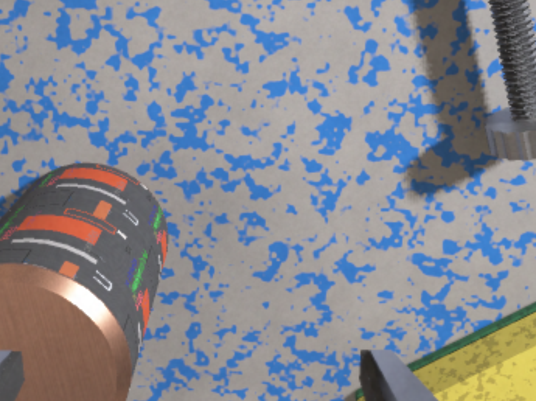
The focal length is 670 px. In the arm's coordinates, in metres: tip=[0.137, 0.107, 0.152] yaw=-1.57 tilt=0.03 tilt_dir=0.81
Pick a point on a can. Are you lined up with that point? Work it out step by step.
Can: at (52, 305)
Spot straight below the gripper: (228, 111)
Gap right in the image ~ -0.052 m
Gap up in the image ~ -0.035 m
Image right, in the arm's axes = (cos(yaw), sin(yaw)) = (cos(-1.57), sin(-1.57)) = (0.001, -1.000)
Image up, in the arm's axes = (-sin(yaw), cos(yaw)) = (1.000, 0.001)
Move = gap right * image right + gap up * image up = -0.052 * (0.001, -1.000) + (-0.035) * (1.000, 0.001) = (-0.035, 0.052) m
Target = tip + move = (0.137, 0.107) + (-0.035, 0.052) = (0.102, 0.159) m
Distance to move = sqrt((-0.035)**2 + 0.052**2) = 0.063 m
Lined up (within 0.02 m)? 0.063 >= 0.02, so no
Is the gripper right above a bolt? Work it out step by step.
Bolt: at (525, 89)
Spot straight below the gripper: (228, 111)
Gap right in the image ~ 0.124 m
Gap up in the image ~ 0.017 m
Image right, in the arm's axes = (cos(yaw), sin(yaw)) = (cos(-1.57), sin(-1.57)) = (0.001, -1.000)
Image up, in the arm's axes = (-sin(yaw), cos(yaw)) = (1.000, 0.001)
Move = gap right * image right + gap up * image up = 0.124 * (0.001, -1.000) + 0.017 * (1.000, 0.001) = (0.017, -0.124) m
Target = tip + move = (0.137, 0.107) + (0.017, -0.124) = (0.154, -0.017) m
Distance to move = sqrt(0.017**2 + (-0.124)**2) = 0.125 m
Lined up (within 0.02 m)? 0.125 >= 0.02, so no
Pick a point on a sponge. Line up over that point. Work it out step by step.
Sponge: at (522, 395)
Spot straight below the gripper: (228, 111)
Gap right in the image ~ 0.137 m
Gap up in the image ~ -0.127 m
Image right, in the arm's axes = (cos(yaw), sin(yaw)) = (cos(-1.57), sin(-1.57)) = (0.001, -1.000)
Image up, in the arm's axes = (-sin(yaw), cos(yaw)) = (1.000, 0.001)
Move = gap right * image right + gap up * image up = 0.137 * (0.001, -1.000) + (-0.127) * (1.000, 0.001) = (-0.127, -0.137) m
Target = tip + move = (0.137, 0.107) + (-0.127, -0.137) = (0.010, -0.030) m
Distance to move = sqrt((-0.127)**2 + (-0.137)**2) = 0.187 m
Already lined up (within 0.02 m)? 0.187 >= 0.02, so no
